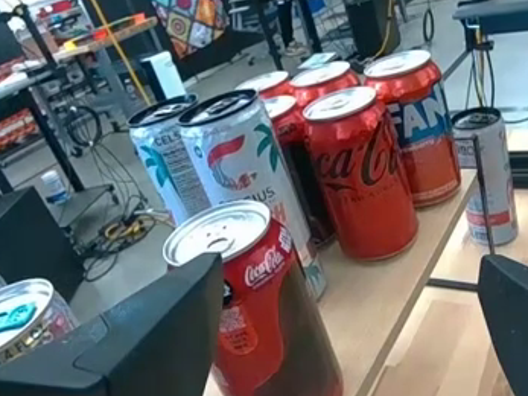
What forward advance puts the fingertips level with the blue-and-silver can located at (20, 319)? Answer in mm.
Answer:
Estimated 71 mm.
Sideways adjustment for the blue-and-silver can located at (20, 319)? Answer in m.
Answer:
0.126 m to the left.
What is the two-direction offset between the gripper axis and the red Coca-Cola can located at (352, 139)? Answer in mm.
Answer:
It's 19 mm to the right and 27 mm down.
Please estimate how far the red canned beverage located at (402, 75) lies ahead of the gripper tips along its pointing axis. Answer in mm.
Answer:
291 mm more.
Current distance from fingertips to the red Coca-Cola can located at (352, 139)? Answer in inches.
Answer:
Close to 9.1 in.
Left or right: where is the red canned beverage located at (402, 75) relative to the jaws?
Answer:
Pretty sure it's right.
